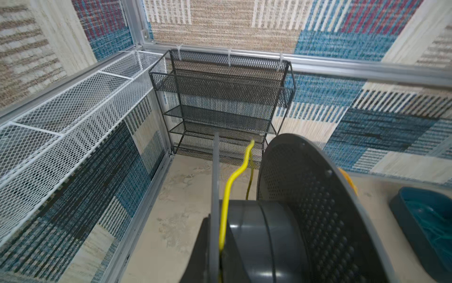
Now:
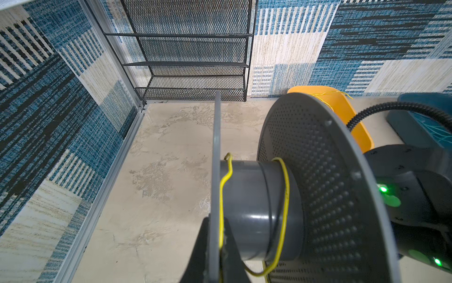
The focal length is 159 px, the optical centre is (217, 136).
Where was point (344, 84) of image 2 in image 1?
[351, 162]
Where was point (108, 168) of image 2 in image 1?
[136, 208]
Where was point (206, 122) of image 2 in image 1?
[226, 179]
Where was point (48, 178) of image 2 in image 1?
[98, 222]
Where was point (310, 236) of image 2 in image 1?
moved
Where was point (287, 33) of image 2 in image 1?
[303, 119]
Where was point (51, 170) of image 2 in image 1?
[101, 215]
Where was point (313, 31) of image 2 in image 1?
[326, 121]
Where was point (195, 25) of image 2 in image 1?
[228, 102]
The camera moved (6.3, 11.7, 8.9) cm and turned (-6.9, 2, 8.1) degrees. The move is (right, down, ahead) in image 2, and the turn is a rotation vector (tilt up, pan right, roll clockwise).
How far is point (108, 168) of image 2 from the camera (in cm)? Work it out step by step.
Same point in image 1: (136, 208)
Lens distortion: small, but non-square pixels can throw off triangulation
Estimated depth ≈ 50.0 cm
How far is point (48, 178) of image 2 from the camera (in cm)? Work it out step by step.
Same point in image 1: (98, 222)
Lens distortion: small, but non-square pixels can throw off triangulation
Estimated depth ≈ 33.2 cm
